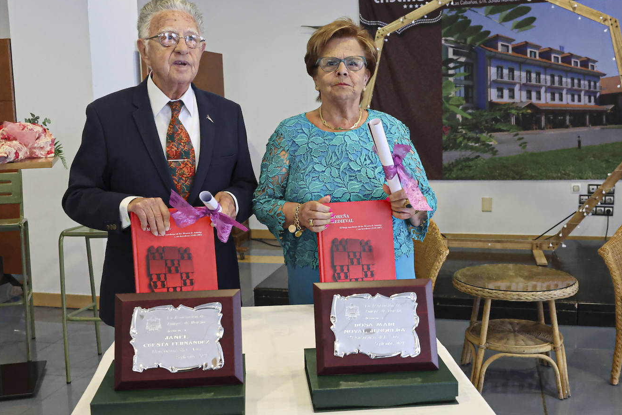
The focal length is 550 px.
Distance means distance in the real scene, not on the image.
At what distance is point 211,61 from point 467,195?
11.0 ft

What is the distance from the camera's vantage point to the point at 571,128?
6.14 meters

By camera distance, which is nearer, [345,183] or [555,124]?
[345,183]

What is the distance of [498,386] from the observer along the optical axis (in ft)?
10.0

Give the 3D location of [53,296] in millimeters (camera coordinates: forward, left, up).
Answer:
(4560, 2119, -730)

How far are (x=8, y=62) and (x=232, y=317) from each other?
4648 millimetres

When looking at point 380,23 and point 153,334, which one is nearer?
point 153,334

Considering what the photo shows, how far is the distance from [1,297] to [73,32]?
7.94 ft

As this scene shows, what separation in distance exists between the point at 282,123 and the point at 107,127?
0.53 meters

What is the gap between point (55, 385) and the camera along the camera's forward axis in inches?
126

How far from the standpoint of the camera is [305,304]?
69.0 inches

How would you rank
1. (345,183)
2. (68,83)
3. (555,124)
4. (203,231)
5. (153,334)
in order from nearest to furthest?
(153,334) < (203,231) < (345,183) < (68,83) < (555,124)

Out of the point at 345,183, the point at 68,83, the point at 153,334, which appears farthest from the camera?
the point at 68,83

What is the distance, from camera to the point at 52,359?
3.58m

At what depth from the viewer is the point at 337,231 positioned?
4.42 ft

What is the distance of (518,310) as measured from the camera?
380 centimetres

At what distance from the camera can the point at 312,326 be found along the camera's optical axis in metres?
1.48

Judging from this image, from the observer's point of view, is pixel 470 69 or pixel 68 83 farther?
pixel 470 69

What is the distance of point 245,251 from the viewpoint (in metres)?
6.46

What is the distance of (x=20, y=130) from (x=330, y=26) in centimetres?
188

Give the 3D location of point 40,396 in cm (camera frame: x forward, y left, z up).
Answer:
(308, 150, -105)

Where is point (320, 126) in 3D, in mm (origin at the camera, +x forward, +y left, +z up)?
(1731, -31, 253)

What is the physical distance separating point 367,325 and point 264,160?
78cm
